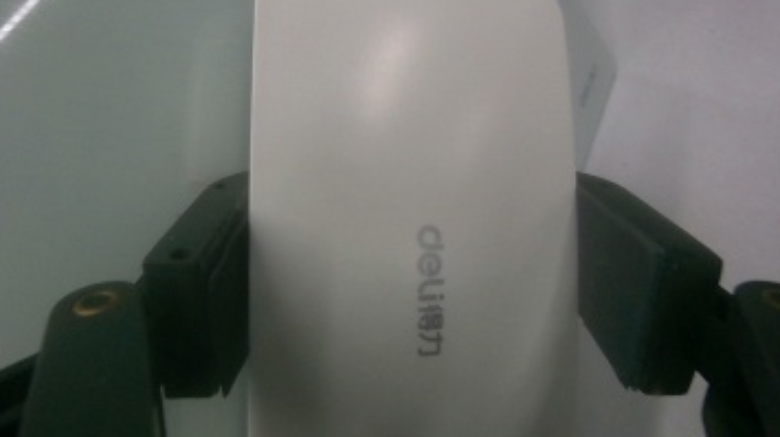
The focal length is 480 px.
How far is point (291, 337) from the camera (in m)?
0.080
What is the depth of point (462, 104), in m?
0.085
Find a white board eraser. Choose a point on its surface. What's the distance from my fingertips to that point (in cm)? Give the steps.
Where the fingertips would meet: pixel (403, 205), depth ≈ 11.4 cm
White board eraser: pixel (411, 172), depth ≈ 8.2 cm
Ahead = object depth - fingertip depth = 8.2 - 11.4 = -3.2 cm
Right of the fingertips ≈ -0.1 cm
Down from the fingertips ≈ -0.8 cm
Total distance = sqrt(ahead^2 + right^2 + down^2) = sqrt((-3.2)^2 + (-0.1)^2 + (-0.8)^2) = 3.3 cm
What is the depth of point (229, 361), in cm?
7.2
